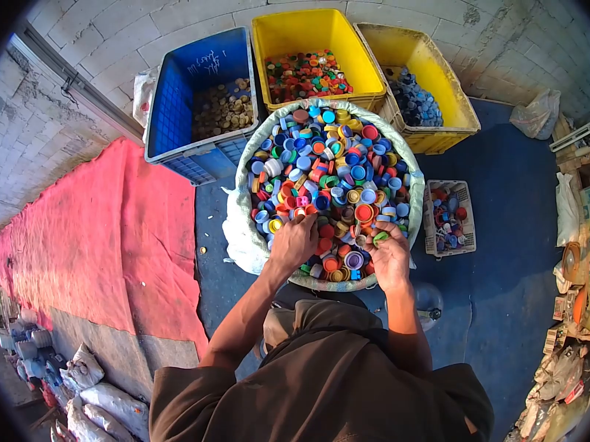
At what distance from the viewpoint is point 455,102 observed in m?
0.728

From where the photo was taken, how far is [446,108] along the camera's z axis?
0.804 m

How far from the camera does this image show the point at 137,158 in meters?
1.466

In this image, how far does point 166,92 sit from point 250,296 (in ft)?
2.953

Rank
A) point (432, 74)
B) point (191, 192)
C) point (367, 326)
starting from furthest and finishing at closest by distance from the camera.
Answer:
point (191, 192)
point (432, 74)
point (367, 326)

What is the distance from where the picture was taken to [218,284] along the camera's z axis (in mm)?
1387

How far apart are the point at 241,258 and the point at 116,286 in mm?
1498

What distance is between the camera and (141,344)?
1390 millimetres

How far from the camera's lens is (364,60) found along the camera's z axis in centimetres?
69.3

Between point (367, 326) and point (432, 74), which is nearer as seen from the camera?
point (367, 326)

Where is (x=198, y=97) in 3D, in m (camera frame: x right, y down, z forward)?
(-0.529, -0.662, 1.011)

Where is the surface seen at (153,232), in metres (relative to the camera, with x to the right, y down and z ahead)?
(-1.034, 0.081, 1.415)

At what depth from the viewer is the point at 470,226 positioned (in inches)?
46.01

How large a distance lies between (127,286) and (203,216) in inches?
36.84

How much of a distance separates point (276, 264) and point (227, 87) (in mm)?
1055

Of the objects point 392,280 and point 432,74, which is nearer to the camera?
point 392,280

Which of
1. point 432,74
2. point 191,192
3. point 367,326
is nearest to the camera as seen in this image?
point 367,326

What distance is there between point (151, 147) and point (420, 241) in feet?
4.977

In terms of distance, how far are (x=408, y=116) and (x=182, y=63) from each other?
3.633 feet

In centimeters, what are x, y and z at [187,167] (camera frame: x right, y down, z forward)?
(-41.1, -20.2, 77.5)

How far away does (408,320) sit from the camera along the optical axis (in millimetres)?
349

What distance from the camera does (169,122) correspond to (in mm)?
774

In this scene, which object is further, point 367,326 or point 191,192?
point 191,192
